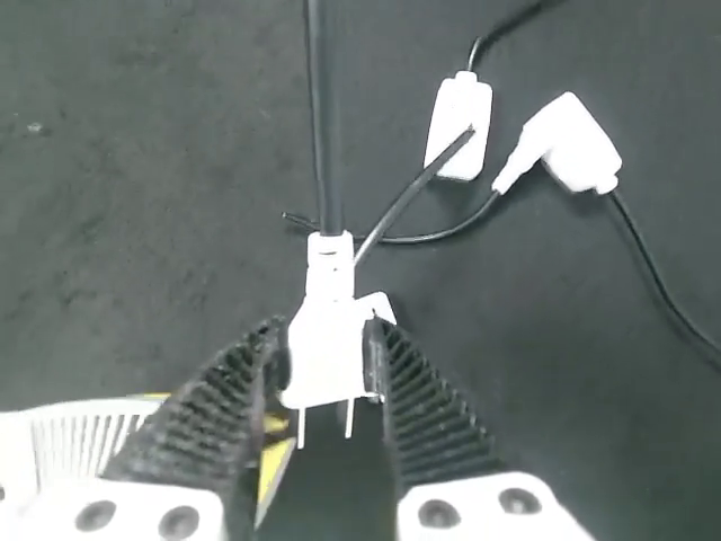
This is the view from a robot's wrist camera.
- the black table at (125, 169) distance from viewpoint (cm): 28.5
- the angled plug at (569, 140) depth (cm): 26.5
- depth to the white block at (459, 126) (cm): 26.7
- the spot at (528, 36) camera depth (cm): 29.4
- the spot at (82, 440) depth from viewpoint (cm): 12.2
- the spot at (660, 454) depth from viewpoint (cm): 28.4
